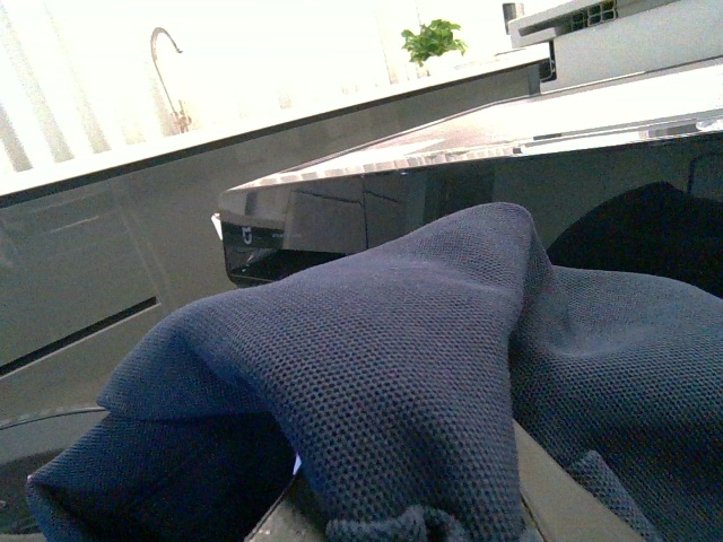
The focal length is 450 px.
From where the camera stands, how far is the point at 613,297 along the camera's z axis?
0.124 m

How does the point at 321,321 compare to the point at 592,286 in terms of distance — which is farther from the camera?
the point at 592,286

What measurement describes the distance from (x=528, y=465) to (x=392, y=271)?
0.039 meters

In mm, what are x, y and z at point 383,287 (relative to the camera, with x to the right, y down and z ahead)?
(4, 2, 76)

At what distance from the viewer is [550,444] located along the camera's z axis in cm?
8.8

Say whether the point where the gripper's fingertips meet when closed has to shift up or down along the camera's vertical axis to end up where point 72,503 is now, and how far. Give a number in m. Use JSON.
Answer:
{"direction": "down", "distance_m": 0.026}

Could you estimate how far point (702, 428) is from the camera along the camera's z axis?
7.9 centimetres

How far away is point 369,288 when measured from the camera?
0.249ft

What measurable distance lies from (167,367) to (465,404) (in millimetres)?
54

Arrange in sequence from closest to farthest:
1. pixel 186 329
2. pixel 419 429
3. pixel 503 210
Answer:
pixel 419 429 < pixel 186 329 < pixel 503 210

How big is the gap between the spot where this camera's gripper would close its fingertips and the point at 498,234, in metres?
0.044

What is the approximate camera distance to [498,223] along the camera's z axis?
0.119 metres

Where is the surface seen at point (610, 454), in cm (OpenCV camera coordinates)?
(4.7, 3.4, 8.4)

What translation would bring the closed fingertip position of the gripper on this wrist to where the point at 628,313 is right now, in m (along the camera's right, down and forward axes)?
(0.060, -0.013, 0.013)

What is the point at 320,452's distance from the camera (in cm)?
5.8

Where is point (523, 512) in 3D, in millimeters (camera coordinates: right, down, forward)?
(22, 32, 61)

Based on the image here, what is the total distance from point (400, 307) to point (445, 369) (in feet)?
0.041

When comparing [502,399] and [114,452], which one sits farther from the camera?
[114,452]

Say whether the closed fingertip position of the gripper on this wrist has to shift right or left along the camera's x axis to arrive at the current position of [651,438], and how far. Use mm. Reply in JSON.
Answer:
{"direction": "right", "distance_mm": 45}

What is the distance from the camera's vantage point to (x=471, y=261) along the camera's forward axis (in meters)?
0.102

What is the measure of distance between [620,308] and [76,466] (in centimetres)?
13.4

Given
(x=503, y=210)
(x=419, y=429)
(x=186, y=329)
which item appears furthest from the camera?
(x=503, y=210)

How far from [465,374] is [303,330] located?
0.97 inches

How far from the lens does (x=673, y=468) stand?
0.081 meters

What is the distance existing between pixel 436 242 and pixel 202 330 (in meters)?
0.060

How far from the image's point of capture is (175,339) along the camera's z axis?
0.264 feet

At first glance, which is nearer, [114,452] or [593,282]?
[114,452]
